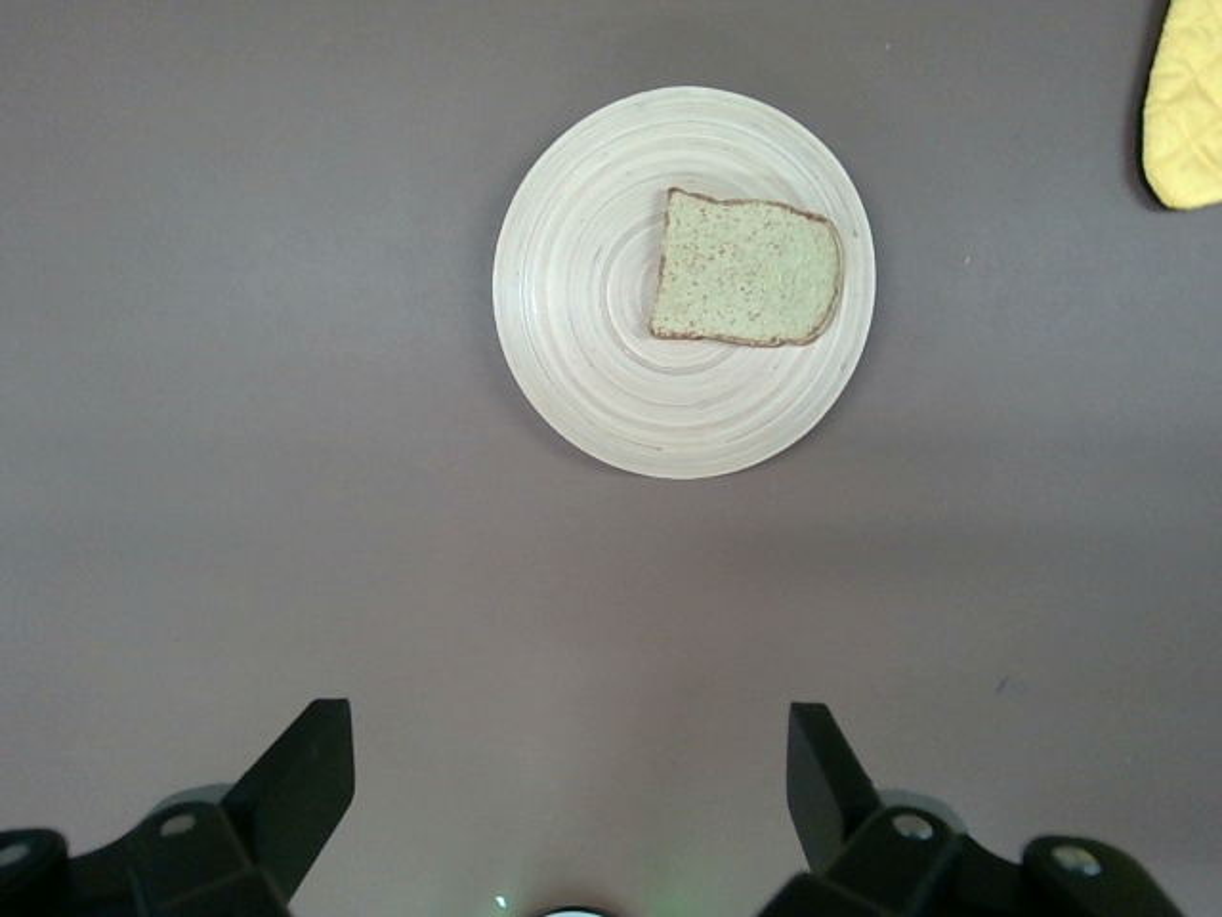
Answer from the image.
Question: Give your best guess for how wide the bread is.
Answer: around 14.1 cm

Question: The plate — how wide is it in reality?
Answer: around 29.7 cm

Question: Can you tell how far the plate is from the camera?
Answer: around 61.9 cm

